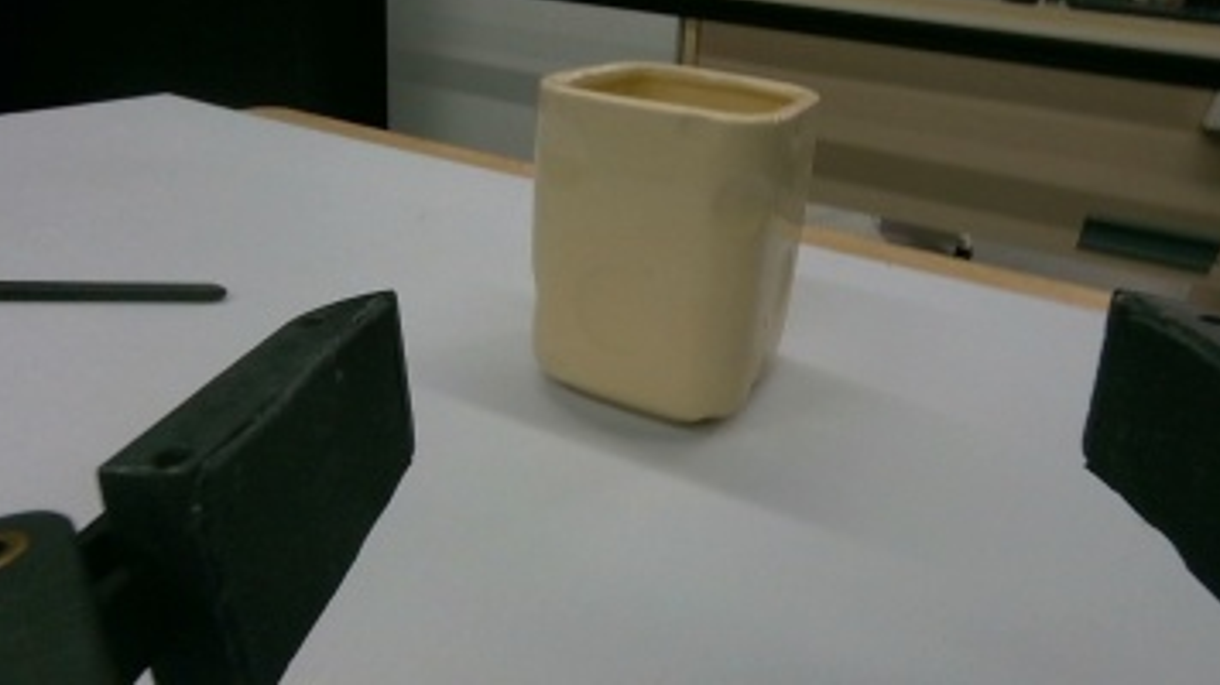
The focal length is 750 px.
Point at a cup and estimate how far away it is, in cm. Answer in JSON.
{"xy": [673, 238], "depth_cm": 22.4}
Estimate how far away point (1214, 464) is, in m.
0.075
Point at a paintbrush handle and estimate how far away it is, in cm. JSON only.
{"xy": [90, 289], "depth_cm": 29.7}
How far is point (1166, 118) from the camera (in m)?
1.188
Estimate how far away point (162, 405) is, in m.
0.239
